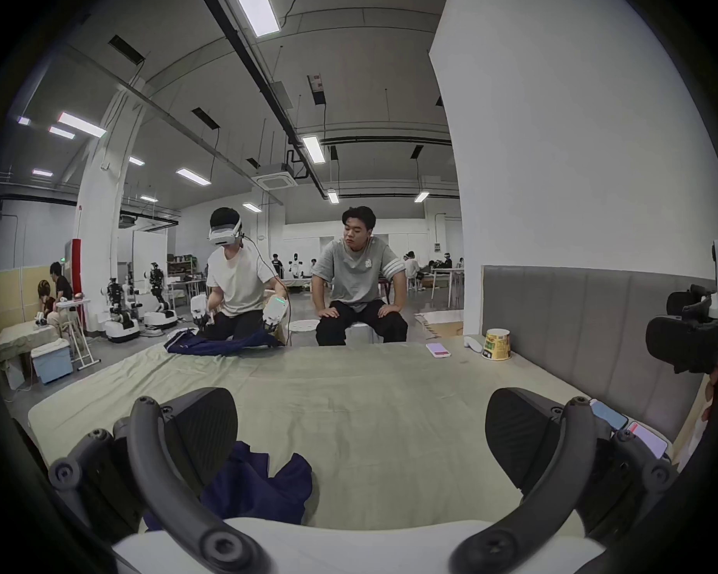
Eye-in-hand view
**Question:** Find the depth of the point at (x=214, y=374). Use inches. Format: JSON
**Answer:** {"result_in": 28.0}

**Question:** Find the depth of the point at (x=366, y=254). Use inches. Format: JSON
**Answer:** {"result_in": 59.6}

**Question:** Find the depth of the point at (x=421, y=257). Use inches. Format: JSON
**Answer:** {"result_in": 300.3}

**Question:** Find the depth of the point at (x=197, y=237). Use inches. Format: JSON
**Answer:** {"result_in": 295.4}

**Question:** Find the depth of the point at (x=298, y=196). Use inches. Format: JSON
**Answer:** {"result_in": 316.3}

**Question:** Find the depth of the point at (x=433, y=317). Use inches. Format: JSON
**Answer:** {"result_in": 130.3}

